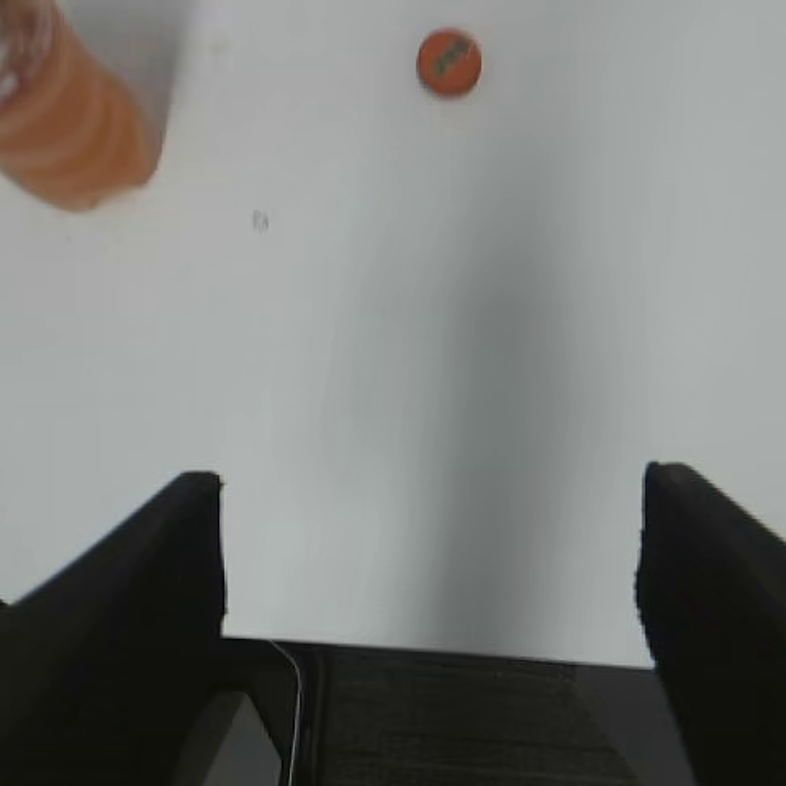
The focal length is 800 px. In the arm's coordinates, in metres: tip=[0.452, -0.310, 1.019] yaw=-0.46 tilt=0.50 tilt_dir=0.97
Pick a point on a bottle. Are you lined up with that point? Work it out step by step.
Bottle: at (10, 81)
Where the gripper would land: (388, 459)
Gap right in the picture ≈ -0.113 m
Gap up in the picture ≈ 0.116 m
Picture right, in the arm's axes = (cos(yaw), sin(yaw)) = (cos(-0.46), sin(-0.46)) = (0.896, -0.444)
Picture up, in the arm's axes = (-sin(yaw), cos(yaw)) = (0.444, 0.896)
Move = gap right * picture right + gap up * picture up = -0.113 * (0.896, -0.444) + 0.116 * (0.444, 0.896) = (-0.050, 0.154) m
New position = tip + move = (0.452, -0.310) + (-0.050, 0.154) = (0.402, -0.156) m
Length of the move = sqrt((-0.050)^2 + 0.154^2) = 0.162 m
Lined up (within 0.02 m)? 0.162 >= 0.02, so no
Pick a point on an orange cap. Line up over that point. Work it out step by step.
Orange cap: at (451, 56)
Where the gripper would land: (388, 459)
Gap right in the picture ≈ 0.029 m
Gap up in the picture ≈ 0.181 m
Picture right, in the arm's axes = (cos(yaw), sin(yaw)) = (cos(-0.46), sin(-0.46)) = (0.896, -0.444)
Picture up, in the arm's axes = (-sin(yaw), cos(yaw)) = (0.444, 0.896)
Move = gap right * picture right + gap up * picture up = 0.029 * (0.896, -0.444) + 0.181 * (0.444, 0.896) = (0.106, 0.149) m
New position = tip + move = (0.452, -0.310) + (0.106, 0.149) = (0.558, -0.161) m
Length of the move = sqrt(0.106^2 + 0.149^2) = 0.183 m
Lined up to begin with (within 0.02 m)? 0.183 >= 0.02, so no
